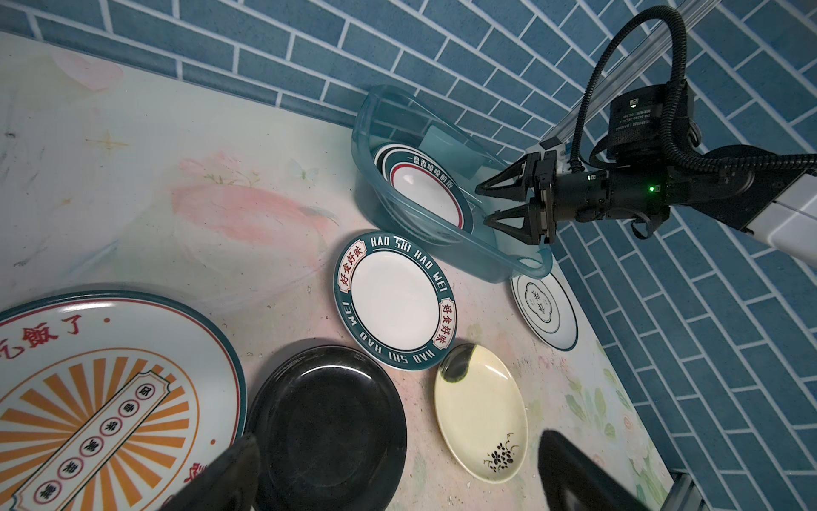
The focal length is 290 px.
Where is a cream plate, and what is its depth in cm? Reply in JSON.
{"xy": [478, 398], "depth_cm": 37.8}
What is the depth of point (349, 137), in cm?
48.3
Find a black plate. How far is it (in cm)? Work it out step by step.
Position in the image: (327, 417)
Edge pixels: (248, 428), (406, 428)
Apparent size = 406 - 248 = 158 px
True size ~ 14.6 cm
Depth = focal length * true size / apparent size = 290 * 14.6 / 158 = 26.8 cm
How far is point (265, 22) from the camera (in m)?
0.36
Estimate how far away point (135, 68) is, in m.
0.34
